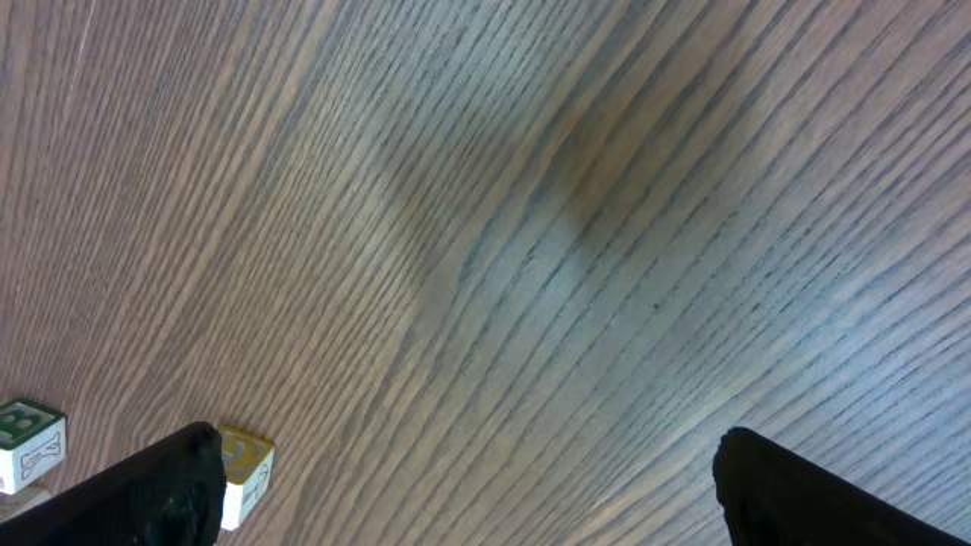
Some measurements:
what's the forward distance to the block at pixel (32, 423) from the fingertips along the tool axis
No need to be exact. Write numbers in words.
One hundred twenty-eight millimetres.

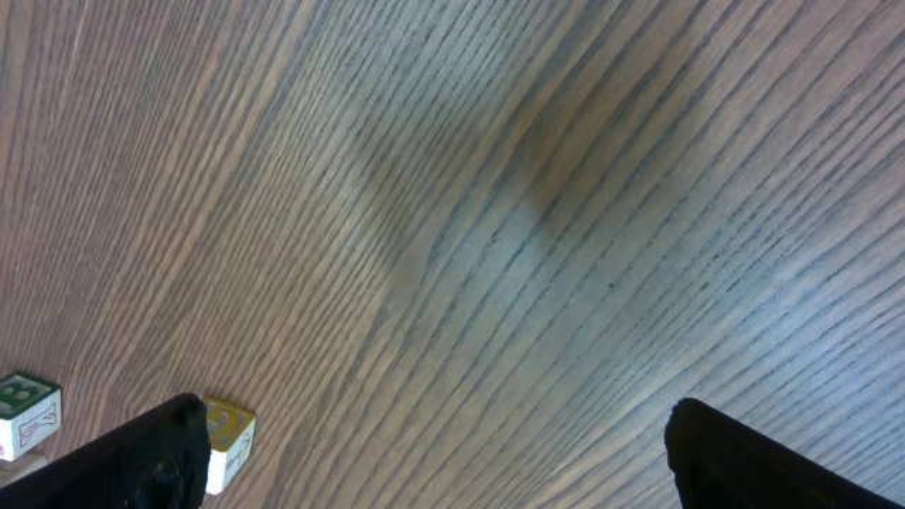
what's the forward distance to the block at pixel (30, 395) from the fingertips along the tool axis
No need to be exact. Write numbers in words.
One hundred twenty-eight millimetres.

